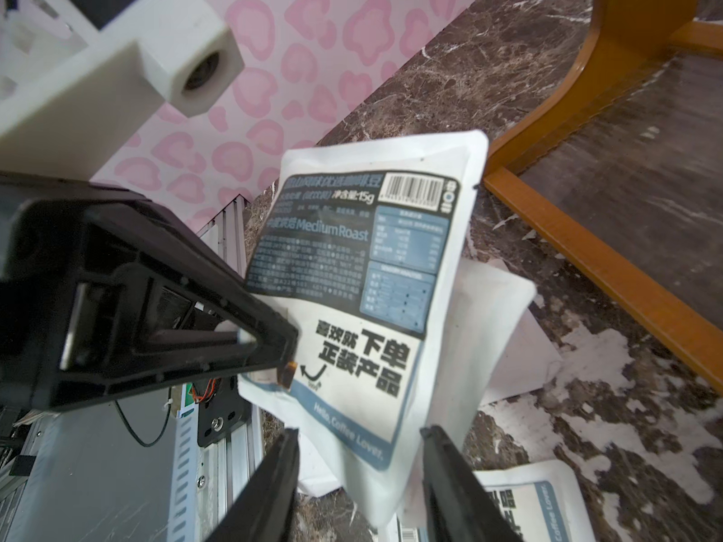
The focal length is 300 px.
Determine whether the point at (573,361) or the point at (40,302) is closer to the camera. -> The point at (40,302).
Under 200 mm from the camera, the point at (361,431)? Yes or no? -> Yes.
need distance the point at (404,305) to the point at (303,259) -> Roughly 48 mm.
